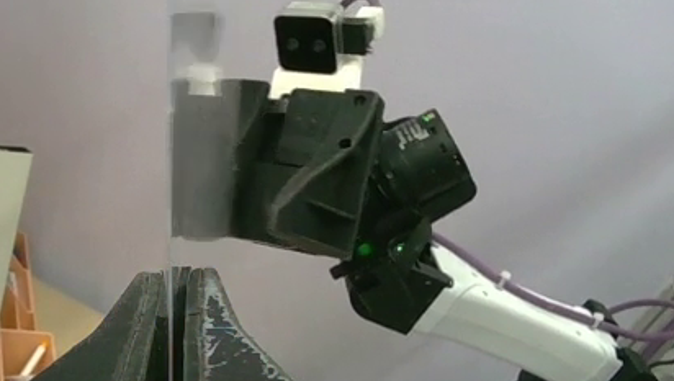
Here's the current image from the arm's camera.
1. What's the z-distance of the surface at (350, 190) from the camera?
414 millimeters
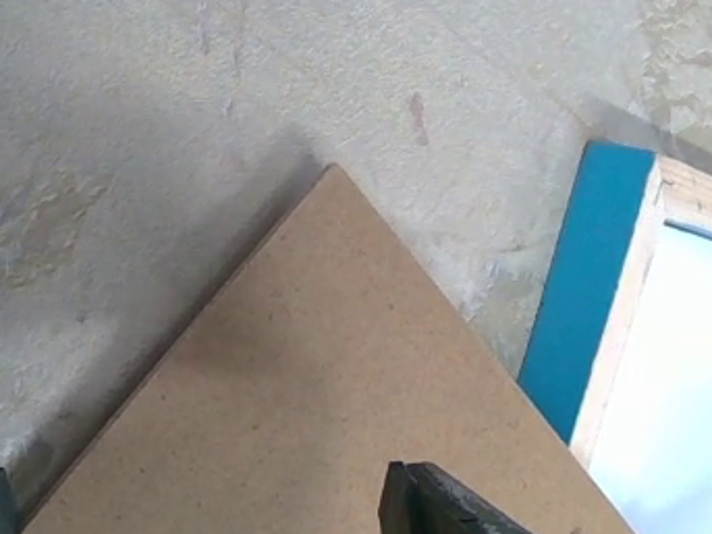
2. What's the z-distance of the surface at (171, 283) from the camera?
161 millimeters
